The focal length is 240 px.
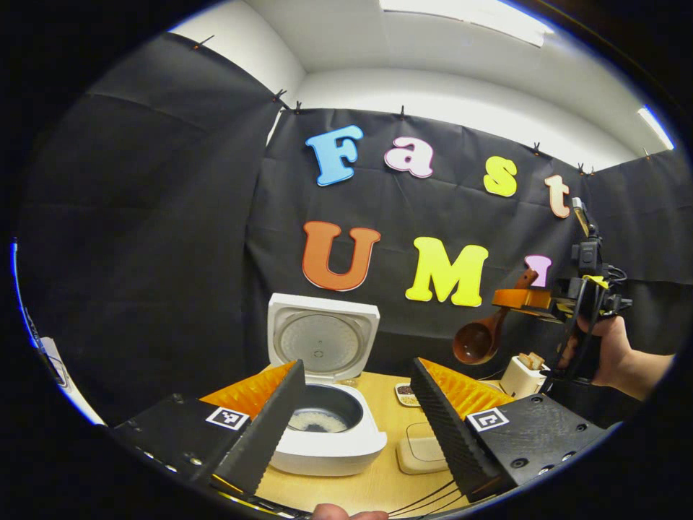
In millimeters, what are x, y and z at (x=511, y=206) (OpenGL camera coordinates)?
(739, 283, -820)

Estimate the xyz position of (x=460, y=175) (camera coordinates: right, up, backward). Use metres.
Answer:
(0.503, 0.436, -0.873)

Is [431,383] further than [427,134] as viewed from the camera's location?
No

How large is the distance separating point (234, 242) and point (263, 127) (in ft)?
2.05

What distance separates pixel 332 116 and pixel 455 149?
63.2cm

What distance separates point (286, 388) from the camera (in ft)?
0.36

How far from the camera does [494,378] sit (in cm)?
76.2

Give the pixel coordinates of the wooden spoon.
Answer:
(484, 333)

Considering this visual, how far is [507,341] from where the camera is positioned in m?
0.77

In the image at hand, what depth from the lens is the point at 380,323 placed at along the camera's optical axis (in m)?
0.89

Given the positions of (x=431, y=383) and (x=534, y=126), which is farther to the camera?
(x=534, y=126)

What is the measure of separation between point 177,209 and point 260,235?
1.305ft

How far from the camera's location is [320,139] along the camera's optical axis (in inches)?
37.60

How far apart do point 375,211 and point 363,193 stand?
0.10m

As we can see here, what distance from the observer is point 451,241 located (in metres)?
0.88

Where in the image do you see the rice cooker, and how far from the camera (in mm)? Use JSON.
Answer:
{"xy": [328, 426], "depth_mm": 395}

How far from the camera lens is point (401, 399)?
587 millimetres

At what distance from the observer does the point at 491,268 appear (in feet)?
2.76

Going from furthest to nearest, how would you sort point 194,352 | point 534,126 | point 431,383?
point 534,126 → point 194,352 → point 431,383

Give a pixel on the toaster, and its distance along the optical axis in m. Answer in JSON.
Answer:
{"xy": [523, 374], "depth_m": 0.501}
